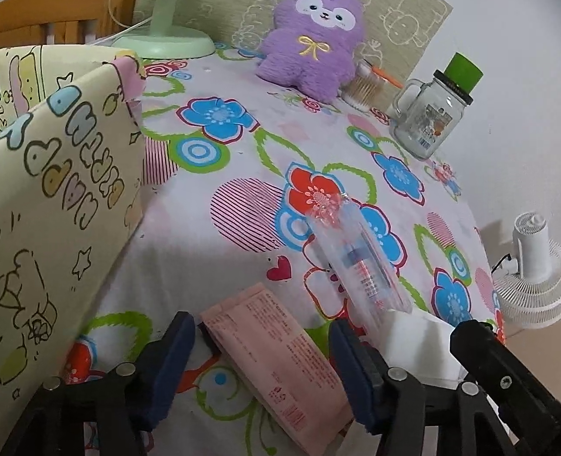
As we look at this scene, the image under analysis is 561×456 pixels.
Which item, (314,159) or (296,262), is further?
(314,159)

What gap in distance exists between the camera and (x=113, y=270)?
116mm

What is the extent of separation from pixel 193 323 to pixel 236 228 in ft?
0.232

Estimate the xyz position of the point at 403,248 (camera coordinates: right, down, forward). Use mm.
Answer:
(108, 16, 217)

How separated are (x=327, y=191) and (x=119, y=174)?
0.167m

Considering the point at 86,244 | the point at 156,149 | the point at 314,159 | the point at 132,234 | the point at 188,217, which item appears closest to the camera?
the point at 86,244

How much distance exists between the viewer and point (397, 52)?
1.242 ft

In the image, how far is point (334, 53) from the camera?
0.310m

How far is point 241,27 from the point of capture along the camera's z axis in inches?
15.46

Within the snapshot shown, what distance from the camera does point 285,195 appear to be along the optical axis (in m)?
0.197

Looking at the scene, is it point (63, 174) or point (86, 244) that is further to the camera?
point (86, 244)

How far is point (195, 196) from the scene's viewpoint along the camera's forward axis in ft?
0.543

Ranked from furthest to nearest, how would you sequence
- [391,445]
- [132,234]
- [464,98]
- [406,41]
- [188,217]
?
[406,41] → [464,98] → [188,217] → [132,234] → [391,445]

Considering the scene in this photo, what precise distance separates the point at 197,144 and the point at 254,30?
36.1 cm

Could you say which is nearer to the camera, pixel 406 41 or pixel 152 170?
pixel 152 170

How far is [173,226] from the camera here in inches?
5.73

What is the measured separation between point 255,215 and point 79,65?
135 millimetres

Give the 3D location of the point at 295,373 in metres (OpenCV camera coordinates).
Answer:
(0.008, 0.068, 0.113)

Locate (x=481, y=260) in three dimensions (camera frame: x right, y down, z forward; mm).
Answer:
(271, 36, 284)

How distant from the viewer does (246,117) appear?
0.819 ft

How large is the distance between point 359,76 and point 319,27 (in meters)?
0.108

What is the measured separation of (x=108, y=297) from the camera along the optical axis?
10.7 centimetres

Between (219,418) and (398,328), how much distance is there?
97 millimetres
